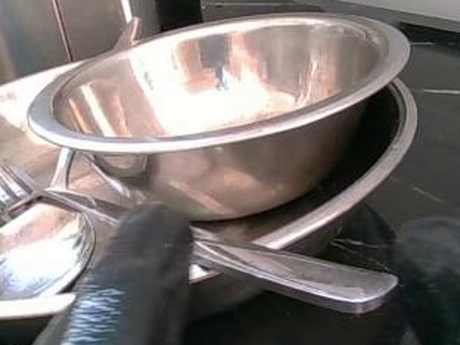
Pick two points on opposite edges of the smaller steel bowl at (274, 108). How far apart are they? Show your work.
Actual size ~ 8.5 cm
Opposite edges: (78, 150), (387, 85)
Size in pixels = sqrt((387 - 78)**2 + (150 - 85)**2) = 316 px
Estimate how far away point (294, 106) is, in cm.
22.2
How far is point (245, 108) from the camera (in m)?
0.228
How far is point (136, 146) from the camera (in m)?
0.154
